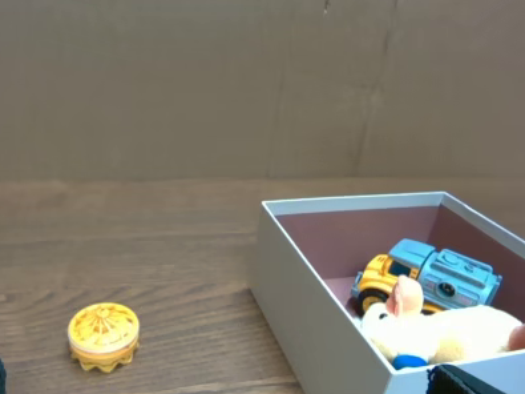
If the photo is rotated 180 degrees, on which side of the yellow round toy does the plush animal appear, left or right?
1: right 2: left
2
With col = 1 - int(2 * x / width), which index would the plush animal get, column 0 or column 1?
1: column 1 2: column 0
2
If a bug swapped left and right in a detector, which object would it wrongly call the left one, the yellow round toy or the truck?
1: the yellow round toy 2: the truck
2
